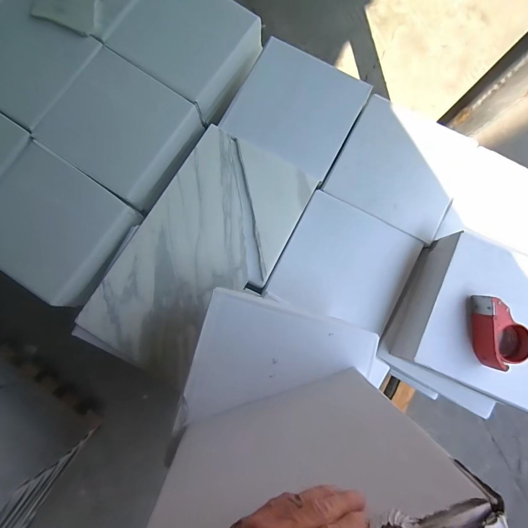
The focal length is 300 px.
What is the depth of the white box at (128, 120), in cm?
86.0
